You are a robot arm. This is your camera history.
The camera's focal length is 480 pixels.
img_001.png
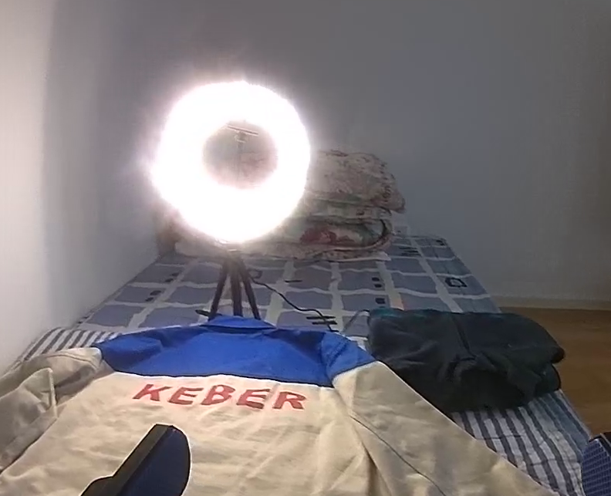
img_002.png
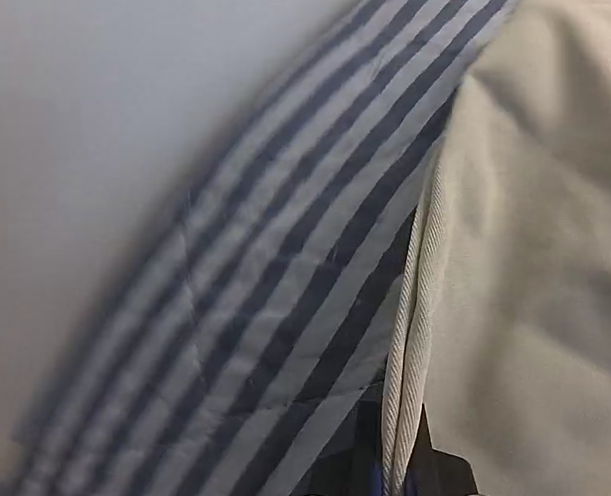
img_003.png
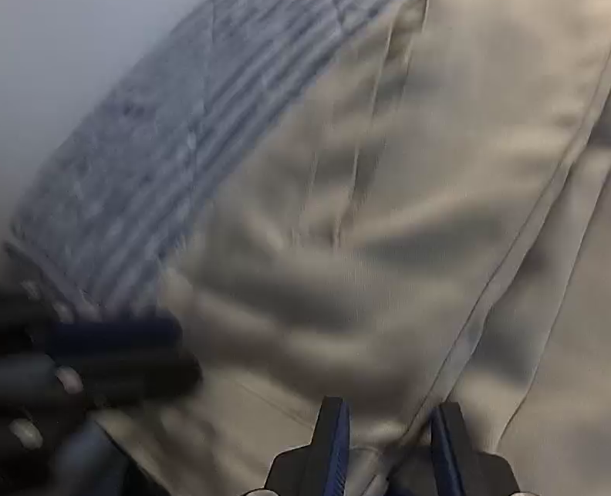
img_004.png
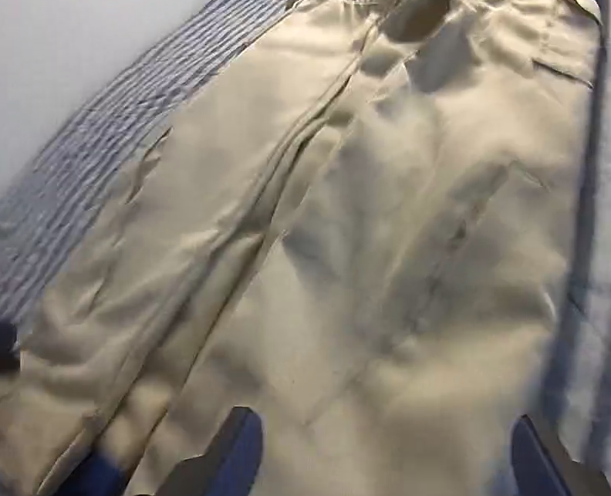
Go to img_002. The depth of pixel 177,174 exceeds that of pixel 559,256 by 0.120 m.
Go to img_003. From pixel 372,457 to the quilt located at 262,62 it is 0.249 m.
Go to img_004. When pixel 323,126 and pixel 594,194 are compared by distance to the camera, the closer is pixel 594,194.
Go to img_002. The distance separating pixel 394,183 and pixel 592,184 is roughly 0.078 m.
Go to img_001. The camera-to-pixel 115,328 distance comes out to 0.950 m.
